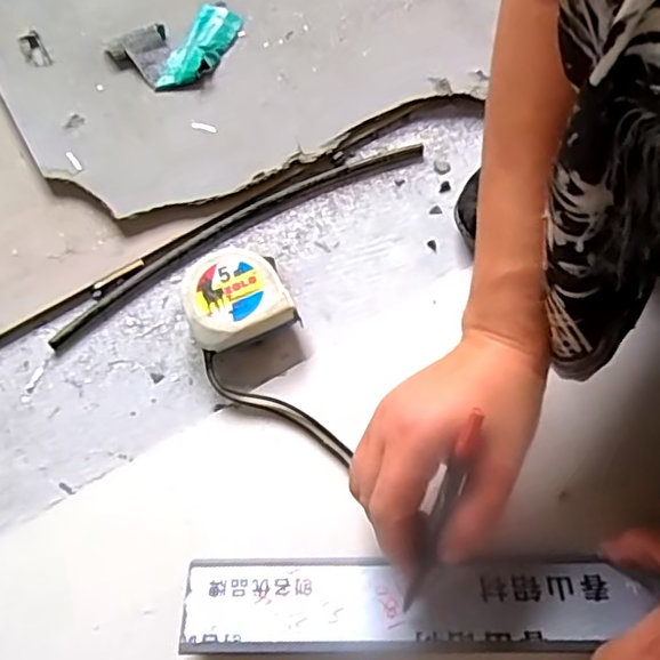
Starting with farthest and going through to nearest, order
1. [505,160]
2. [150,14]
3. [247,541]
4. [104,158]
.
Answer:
[150,14] > [104,158] > [247,541] > [505,160]

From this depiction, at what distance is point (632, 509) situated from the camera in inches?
16.15

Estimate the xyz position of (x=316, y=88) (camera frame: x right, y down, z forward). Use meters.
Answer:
(-0.011, -0.197, 0.555)

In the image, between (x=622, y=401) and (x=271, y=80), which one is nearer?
(x=622, y=401)

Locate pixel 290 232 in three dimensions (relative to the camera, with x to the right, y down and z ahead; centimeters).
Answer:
(-3.0, -7.4, 51.5)

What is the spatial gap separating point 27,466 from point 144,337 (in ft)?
0.370

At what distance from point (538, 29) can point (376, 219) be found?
20.7cm

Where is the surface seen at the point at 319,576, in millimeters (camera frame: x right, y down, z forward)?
(-6, 143, 395)

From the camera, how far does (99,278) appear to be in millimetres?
493

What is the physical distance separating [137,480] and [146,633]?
9.2cm

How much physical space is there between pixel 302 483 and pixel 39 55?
1.396 ft

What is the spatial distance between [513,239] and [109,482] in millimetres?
291

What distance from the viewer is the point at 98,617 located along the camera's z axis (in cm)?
40.4

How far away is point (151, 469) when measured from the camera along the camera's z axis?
44.1cm

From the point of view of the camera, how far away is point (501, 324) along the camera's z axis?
0.355 m

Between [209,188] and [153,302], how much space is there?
0.315ft

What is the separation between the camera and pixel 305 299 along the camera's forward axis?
19.30 inches

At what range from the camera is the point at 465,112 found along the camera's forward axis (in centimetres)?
55.1

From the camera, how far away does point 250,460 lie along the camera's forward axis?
43.8 centimetres

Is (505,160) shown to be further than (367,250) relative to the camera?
No

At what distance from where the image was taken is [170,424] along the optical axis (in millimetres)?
455

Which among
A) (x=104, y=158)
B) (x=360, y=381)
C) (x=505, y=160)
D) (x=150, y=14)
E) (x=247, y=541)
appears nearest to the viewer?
(x=505, y=160)

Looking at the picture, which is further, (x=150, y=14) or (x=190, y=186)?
(x=150, y=14)
